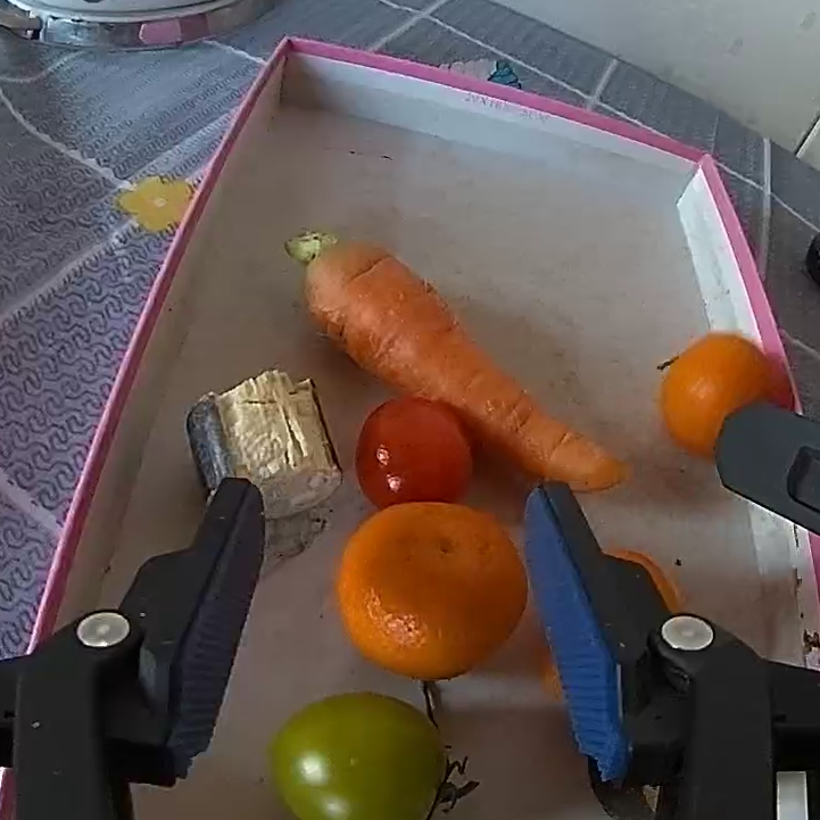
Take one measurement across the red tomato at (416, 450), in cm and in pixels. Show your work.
Actual size ~ 2.9 cm
Edges: (355, 455), (475, 446)
Size in pixels = sqrt((475 - 355)**2 + (455 - 446)**2) = 120 px
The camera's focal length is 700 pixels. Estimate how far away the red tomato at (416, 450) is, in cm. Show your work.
Depth = focal length * actual size / size in pixels = 700 * 2.9 / 120 = 16.9 cm
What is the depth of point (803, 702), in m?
0.063
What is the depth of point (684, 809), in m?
0.048
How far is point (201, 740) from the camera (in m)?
0.070
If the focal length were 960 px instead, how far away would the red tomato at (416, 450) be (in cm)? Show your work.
Depth = focal length * actual size / size in pixels = 960 * 2.9 / 120 = 23.2 cm
